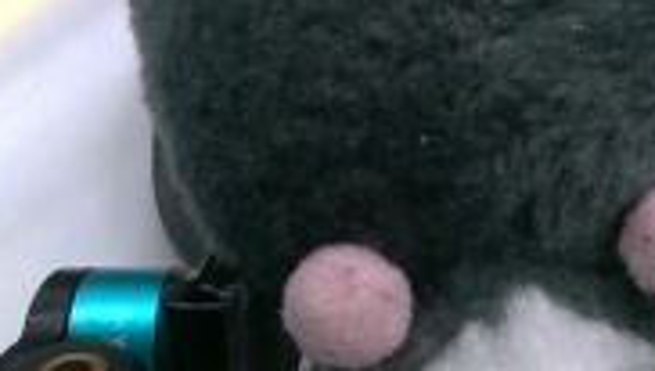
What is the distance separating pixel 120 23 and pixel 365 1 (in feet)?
0.869

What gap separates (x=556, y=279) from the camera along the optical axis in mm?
71

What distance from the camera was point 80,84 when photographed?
11.80 inches

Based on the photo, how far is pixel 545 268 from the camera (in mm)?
71

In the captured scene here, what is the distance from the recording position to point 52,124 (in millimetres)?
293

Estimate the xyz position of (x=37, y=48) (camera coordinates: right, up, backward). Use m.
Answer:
(-0.109, 0.052, -0.303)

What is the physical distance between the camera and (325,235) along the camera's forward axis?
0.239 ft

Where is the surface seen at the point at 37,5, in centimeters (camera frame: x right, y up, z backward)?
(-11.7, 7.3, -32.6)

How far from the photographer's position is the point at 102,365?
7.4cm

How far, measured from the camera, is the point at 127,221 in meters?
0.283

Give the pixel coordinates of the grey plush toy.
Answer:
[462,127]

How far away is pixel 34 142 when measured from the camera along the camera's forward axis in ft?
0.950
